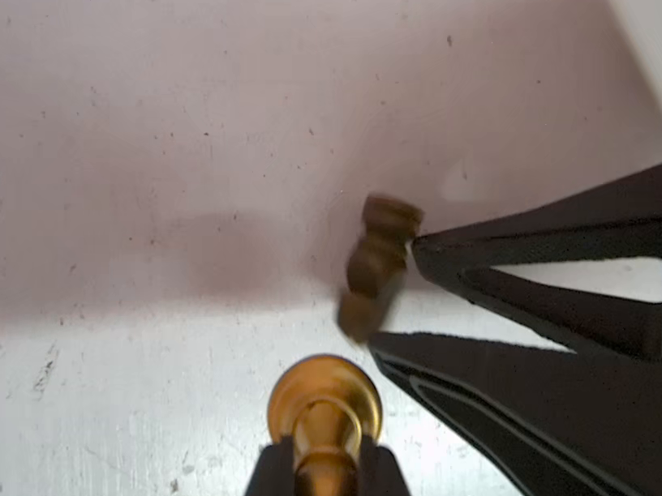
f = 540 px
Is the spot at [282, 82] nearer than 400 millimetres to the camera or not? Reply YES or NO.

YES

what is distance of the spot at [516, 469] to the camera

131 millimetres

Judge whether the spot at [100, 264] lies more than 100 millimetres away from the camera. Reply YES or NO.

YES

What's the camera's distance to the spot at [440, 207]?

165 millimetres

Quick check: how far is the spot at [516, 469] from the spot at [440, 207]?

68 millimetres

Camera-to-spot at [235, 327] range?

159 millimetres

